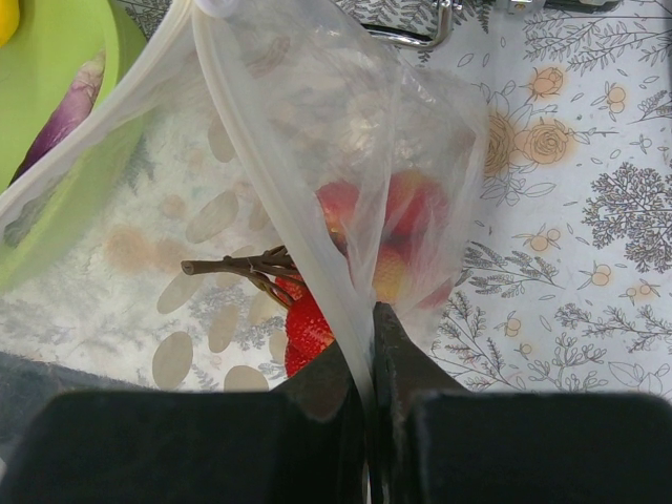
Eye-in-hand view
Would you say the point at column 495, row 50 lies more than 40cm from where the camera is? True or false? False.
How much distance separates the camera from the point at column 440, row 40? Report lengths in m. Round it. 0.30m.
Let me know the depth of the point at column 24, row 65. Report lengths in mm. 374mm.
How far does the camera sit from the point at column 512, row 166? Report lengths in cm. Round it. 30cm.
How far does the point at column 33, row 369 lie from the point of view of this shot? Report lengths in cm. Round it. 42cm.
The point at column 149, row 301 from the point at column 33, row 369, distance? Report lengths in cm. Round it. 14cm.
